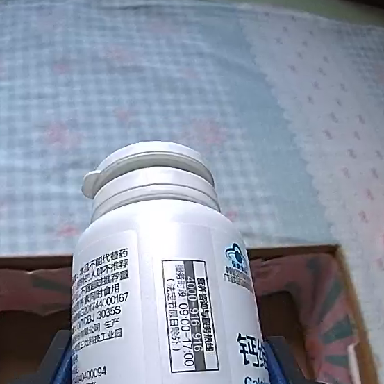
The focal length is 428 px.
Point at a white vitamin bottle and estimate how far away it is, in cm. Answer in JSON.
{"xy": [166, 367], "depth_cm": 8.4}
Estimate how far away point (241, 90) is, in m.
0.534
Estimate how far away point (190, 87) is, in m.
0.519
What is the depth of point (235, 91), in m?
0.530
